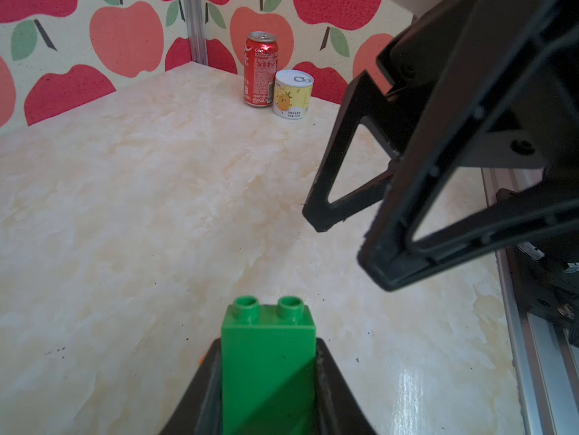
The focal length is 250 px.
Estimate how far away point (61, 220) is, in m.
0.291
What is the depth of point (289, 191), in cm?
35.2
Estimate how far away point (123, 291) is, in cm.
24.0
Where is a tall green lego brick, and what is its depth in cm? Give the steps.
Location: (268, 340)
Edge pixels: (222, 365), (314, 365)
Size in pixels = 314 - 222 = 92 px
Real size: about 2.9 cm
Distance = focal length * real size / size in pixels = 250 * 2.9 / 92 = 7.9 cm
